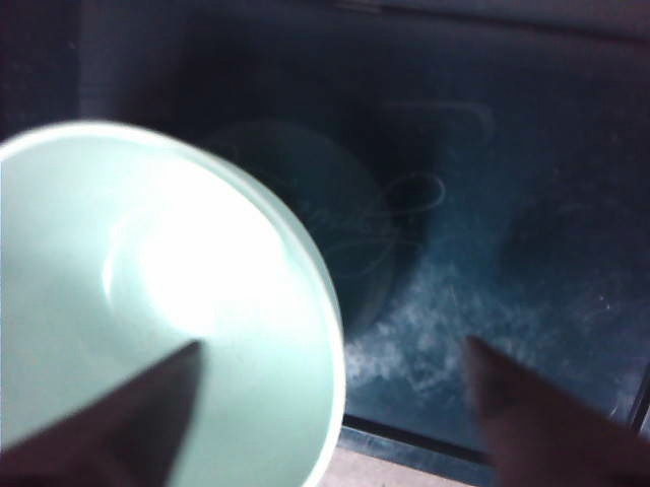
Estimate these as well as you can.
The range from the camera to the empty mint-green bowl at column 152, row 305 is 16.2 cm.
The camera sees pixel column 180, row 70 at a depth of 15.1 cm.
In camera coordinates, pixel column 82, row 459 has a depth of 7.3 cm.
Measured from the camera, the dark teal plate at column 173, row 294 is 16.1 cm away.
Pixel column 251, row 352 is at a depth of 15.3 cm.
A straight line from the empty mint-green bowl at column 152, row 305 to the dark teal plate at column 173, row 294 would be 0.8 cm long.
The segment joining pixel column 635, row 305 and pixel column 82, row 459 has a length of 14.9 cm.
